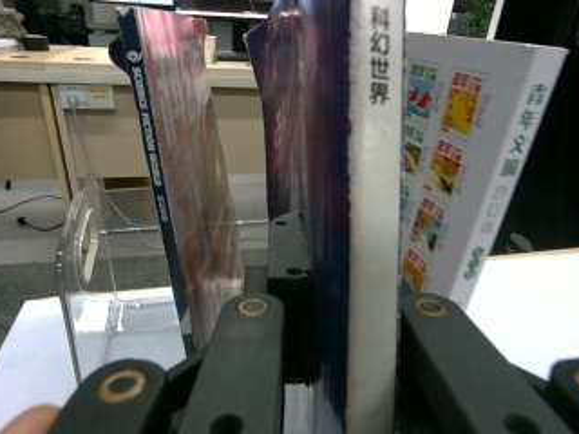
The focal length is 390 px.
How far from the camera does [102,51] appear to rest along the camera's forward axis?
1.541 meters

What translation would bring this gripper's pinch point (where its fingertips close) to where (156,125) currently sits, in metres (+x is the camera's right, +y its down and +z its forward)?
(-0.061, -0.044, 0.040)

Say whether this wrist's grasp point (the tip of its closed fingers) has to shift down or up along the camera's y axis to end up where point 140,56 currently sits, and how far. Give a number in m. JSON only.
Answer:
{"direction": "up", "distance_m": 0.065}

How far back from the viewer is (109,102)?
1352 mm

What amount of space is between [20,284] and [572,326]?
160.3 centimetres

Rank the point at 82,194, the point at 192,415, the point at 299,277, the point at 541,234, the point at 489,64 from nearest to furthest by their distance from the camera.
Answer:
1. the point at 192,415
2. the point at 299,277
3. the point at 489,64
4. the point at 82,194
5. the point at 541,234

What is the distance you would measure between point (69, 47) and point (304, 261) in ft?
6.310

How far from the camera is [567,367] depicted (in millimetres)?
59

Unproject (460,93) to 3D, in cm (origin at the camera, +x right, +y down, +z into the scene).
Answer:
(8.9, -6.4, 20.4)

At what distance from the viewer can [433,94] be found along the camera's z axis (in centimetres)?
22.2

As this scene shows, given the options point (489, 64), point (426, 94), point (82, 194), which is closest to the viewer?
point (489, 64)

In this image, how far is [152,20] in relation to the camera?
15.3cm

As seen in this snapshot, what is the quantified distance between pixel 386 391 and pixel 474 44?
7.42 inches

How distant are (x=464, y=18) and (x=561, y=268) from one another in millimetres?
3871

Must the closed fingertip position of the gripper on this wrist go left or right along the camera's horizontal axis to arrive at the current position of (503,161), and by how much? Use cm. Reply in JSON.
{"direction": "right", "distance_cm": 9.4}

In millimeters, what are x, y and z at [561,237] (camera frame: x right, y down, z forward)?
(951, 73, 1371)

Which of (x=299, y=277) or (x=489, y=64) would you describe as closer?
(x=299, y=277)

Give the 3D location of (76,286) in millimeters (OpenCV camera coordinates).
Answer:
(-133, 44, 242)

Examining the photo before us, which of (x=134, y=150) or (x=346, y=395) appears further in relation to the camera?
(x=134, y=150)

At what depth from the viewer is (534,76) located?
169 mm

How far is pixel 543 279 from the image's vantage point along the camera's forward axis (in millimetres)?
483

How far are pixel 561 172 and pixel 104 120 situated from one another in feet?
5.239

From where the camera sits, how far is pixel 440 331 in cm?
6.6

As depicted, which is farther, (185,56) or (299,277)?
(185,56)

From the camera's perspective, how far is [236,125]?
4.948 ft

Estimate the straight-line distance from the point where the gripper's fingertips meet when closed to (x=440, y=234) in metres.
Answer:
0.138

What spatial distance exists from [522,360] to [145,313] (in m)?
0.358
